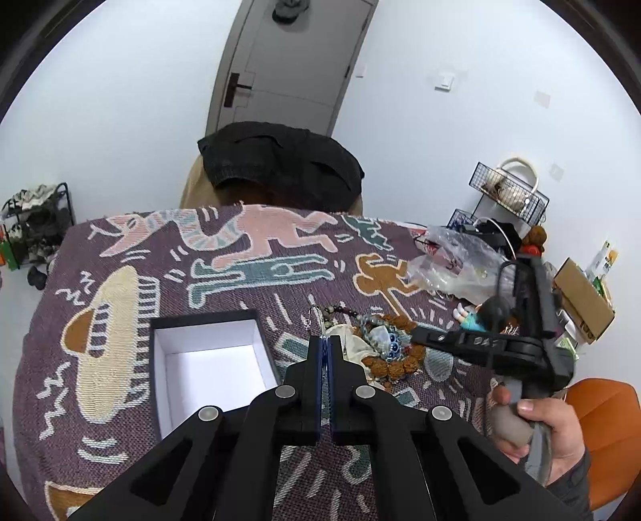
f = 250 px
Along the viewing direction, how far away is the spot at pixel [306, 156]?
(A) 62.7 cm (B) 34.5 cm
(A) 62.7 cm
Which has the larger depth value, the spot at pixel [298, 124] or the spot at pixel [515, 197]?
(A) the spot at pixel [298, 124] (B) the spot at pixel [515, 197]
(A) the spot at pixel [298, 124]
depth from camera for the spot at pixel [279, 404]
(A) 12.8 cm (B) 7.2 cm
(B) 7.2 cm
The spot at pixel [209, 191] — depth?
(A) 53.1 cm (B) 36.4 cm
(A) 53.1 cm
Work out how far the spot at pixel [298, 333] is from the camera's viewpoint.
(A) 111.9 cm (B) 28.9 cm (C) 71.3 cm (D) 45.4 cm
(B) 28.9 cm
